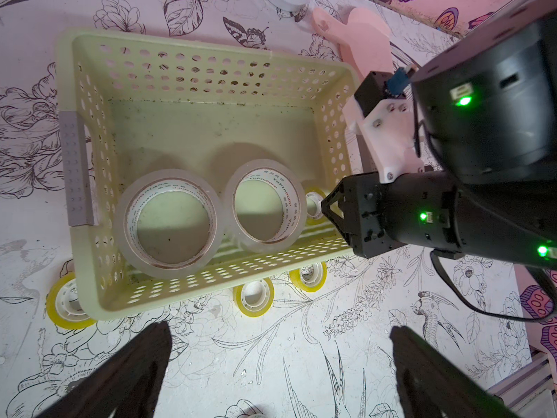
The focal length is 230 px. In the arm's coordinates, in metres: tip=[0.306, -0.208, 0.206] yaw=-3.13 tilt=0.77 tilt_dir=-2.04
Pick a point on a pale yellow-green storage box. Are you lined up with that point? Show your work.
Pale yellow-green storage box: pixel (193, 68)
Where the gripper would land if lowered straight down: (211, 284)
Gap right in the image ~ -0.038 m
Gap up in the image ~ 0.212 m
Image right, in the arm's axes = (cos(yaw), sin(yaw)) = (cos(-3.13), sin(-3.13)) = (-1.000, -0.012)
Image up, in the arm's axes = (-sin(yaw), cos(yaw)) = (0.012, -1.000)
Move = gap right * image right + gap up * image up = -0.038 * (-1.000, -0.012) + 0.212 * (0.012, -1.000) = (0.041, -0.212) m
Goal = tip + move = (0.306, -0.208) + (0.041, -0.212) = (0.347, -0.420) m
Length of the move = sqrt(0.041**2 + (-0.212)**2) = 0.216 m
Lined up (within 0.02 m)? 0.216 >= 0.02, so no
